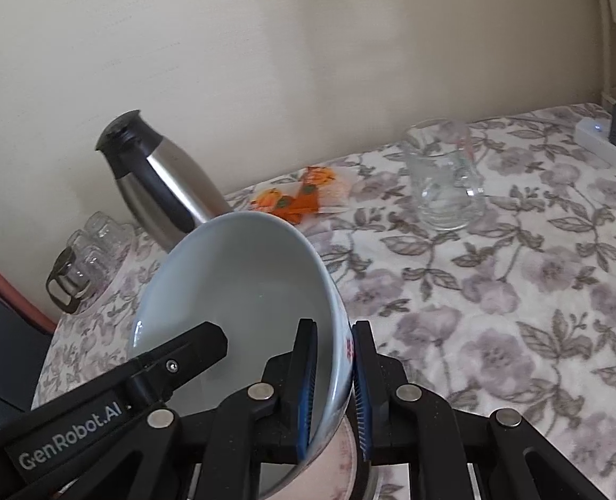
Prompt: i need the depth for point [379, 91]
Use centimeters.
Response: About 49.8 cm.

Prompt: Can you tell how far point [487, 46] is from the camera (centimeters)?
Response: About 40.6 cm.

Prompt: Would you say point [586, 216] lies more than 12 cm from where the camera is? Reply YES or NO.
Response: YES.

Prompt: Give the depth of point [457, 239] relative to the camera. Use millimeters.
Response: About 352 mm.

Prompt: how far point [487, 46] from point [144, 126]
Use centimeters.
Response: About 54.3 cm.

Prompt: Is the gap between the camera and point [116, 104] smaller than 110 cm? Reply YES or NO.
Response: YES.

